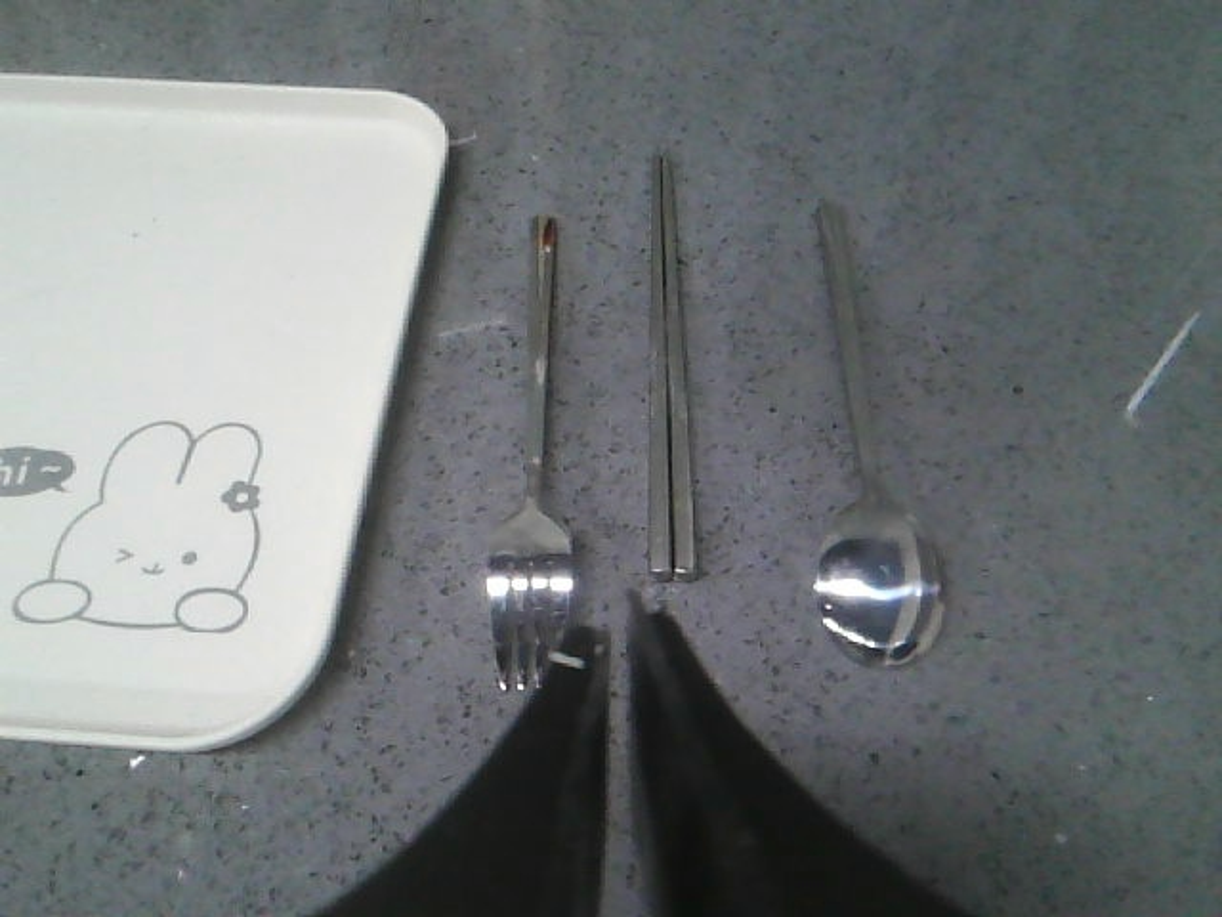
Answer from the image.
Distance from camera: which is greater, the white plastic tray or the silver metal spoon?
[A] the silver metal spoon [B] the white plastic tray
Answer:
B
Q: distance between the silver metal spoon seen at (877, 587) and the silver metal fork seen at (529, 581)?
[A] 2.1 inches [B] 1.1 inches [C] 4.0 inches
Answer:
C
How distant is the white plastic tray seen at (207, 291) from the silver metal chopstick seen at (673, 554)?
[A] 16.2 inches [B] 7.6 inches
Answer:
B
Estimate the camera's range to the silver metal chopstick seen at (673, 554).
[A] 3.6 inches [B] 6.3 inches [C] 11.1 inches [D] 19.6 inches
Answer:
C
